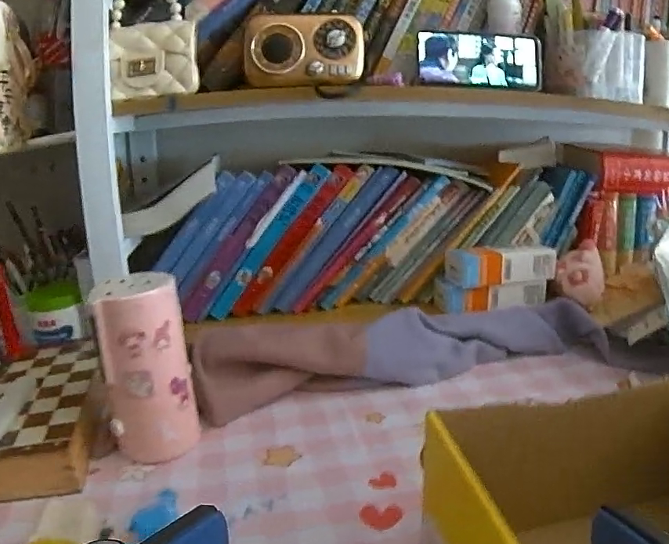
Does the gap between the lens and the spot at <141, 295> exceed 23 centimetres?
Yep.
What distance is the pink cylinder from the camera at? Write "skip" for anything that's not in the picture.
48.1 centimetres, roughly.
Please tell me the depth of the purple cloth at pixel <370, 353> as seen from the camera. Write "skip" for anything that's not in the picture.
Roughly 61.6 centimetres from the viewpoint.
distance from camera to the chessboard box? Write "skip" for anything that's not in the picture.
It's roughly 52.0 centimetres from the lens.
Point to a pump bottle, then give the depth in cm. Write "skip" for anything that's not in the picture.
skip
